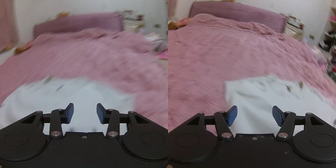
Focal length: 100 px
<question>is the mauve headboard at (233, 11) nearer to camera compared to pixel (332, 72)
(yes/no)</question>
<answer>Yes</answer>
<question>Give me the depth of pixel (330, 71). Roughly is fine.</question>
<answer>1.6 m</answer>
<question>Who is nearer to the camera, pixel (324, 49) or pixel (283, 8)?</question>
<answer>Pixel (283, 8)</answer>
<question>From where this photo was taken, how far away is pixel (301, 18)? Roughly is fine.</question>
<answer>1.7 m</answer>
<question>How far from the camera would you say pixel (330, 33) is? Roughly is fine.</question>
<answer>1.7 m</answer>
